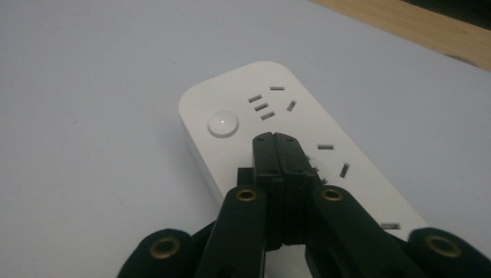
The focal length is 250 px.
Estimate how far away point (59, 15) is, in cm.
22.6
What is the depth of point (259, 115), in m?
0.129
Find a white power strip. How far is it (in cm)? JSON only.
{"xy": [253, 101], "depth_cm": 13.6}
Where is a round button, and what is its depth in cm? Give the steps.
Pixel: (222, 122)
Opposite edges: (207, 124), (237, 124)
Span in pixels = 237 - 207 = 30 px
Actual span ≈ 1.5 cm
Distance from the camera = focal length · actual span / span in pixels = 250 · 1.5 / 30 = 12.5 cm
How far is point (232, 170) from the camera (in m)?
0.112
